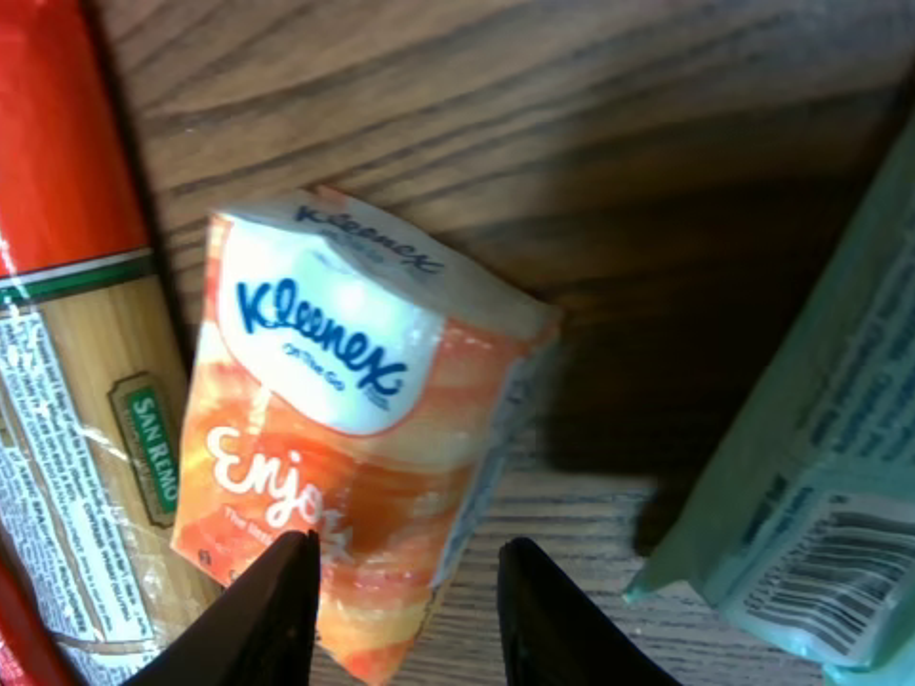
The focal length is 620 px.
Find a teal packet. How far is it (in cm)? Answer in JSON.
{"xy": [843, 540], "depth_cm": 7.2}
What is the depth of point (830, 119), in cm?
7.8
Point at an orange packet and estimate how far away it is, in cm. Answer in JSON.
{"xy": [372, 345], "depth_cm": 8.9}
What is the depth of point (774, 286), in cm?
8.7
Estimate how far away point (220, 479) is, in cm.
11.1
